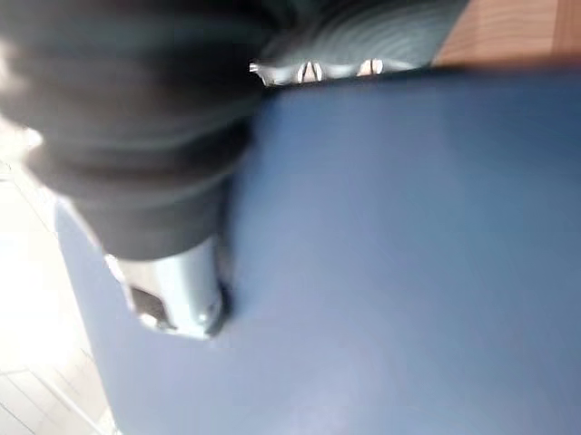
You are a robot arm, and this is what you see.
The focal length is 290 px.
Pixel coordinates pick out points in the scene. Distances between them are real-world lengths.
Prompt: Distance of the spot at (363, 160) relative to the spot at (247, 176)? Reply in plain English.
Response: The distance from the spot at (247, 176) to the spot at (363, 160) is 3.2 cm.

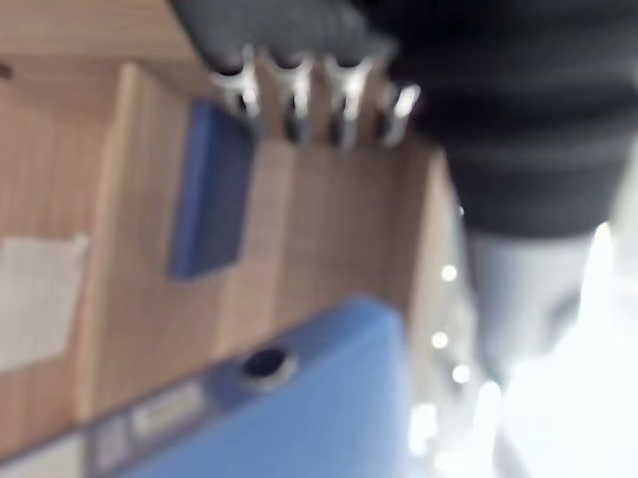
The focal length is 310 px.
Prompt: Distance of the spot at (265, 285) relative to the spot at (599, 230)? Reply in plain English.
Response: The distance from the spot at (599, 230) to the spot at (265, 285) is 50.6 cm.

